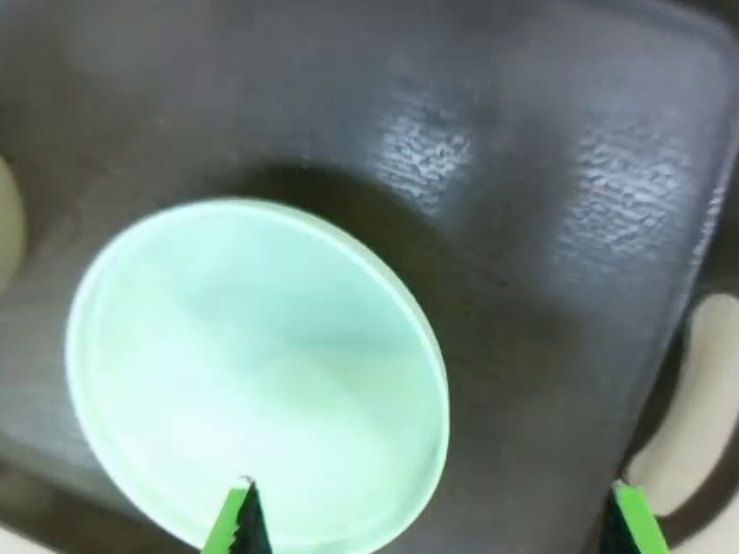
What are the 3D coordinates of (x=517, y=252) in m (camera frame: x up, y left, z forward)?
(0.008, -0.046, 0.193)

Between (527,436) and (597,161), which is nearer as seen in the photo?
(597,161)

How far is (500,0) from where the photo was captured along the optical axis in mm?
174

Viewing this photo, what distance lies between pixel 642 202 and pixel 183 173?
0.496 ft

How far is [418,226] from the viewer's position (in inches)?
7.76

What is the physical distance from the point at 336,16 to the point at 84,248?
127 millimetres

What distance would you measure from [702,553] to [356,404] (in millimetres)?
166

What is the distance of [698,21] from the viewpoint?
0.534 feet

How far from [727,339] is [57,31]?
26.7 cm

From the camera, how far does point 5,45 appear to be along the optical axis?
206mm

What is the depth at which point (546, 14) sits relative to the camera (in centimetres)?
17.2

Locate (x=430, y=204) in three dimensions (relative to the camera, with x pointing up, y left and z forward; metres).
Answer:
(0.023, -0.019, 0.193)

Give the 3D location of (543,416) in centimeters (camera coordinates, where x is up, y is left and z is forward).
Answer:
(-4.8, -6.0, 20.8)

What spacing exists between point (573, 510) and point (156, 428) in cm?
15.5

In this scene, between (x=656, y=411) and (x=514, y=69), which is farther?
(x=656, y=411)

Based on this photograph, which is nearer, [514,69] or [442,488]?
[514,69]

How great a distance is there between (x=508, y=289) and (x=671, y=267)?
55 mm

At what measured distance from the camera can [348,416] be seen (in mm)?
191

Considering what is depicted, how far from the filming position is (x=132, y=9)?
0.192 meters

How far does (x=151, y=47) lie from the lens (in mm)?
195

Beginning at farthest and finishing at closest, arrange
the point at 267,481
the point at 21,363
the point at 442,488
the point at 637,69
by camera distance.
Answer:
the point at 21,363
the point at 442,488
the point at 267,481
the point at 637,69

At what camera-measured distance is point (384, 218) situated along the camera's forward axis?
0.198 meters

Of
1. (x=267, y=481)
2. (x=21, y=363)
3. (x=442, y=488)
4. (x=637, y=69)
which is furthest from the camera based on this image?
(x=21, y=363)
